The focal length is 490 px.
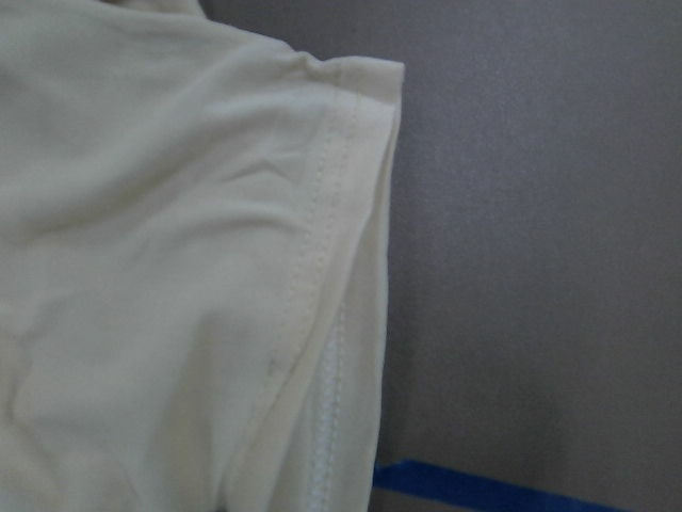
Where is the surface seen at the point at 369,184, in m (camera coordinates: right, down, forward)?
(0.009, -0.023, 0.159)

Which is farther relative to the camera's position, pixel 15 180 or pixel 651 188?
pixel 651 188

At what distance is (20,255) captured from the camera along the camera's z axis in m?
0.146

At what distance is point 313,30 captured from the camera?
16.9cm

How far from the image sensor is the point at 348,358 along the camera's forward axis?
14.9 cm

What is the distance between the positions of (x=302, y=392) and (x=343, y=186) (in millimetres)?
65

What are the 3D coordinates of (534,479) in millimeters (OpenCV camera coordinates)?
(59, 70, 152)

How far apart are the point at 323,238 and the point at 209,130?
50mm

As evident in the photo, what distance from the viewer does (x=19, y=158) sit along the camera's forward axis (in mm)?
149

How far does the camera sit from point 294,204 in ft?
0.513

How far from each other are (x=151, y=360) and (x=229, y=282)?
1.21 inches

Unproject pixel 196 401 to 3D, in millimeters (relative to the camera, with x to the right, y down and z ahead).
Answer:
(-42, 42, 142)

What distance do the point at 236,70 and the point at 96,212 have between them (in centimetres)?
6.3

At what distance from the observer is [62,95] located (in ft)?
0.507

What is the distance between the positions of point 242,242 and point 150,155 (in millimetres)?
39

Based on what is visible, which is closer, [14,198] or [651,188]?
[14,198]

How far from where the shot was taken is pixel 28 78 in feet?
0.502

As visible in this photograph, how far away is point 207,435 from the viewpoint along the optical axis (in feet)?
0.464

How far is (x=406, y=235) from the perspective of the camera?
16.1 centimetres

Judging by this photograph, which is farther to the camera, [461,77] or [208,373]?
[461,77]

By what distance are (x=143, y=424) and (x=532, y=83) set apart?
0.554 feet
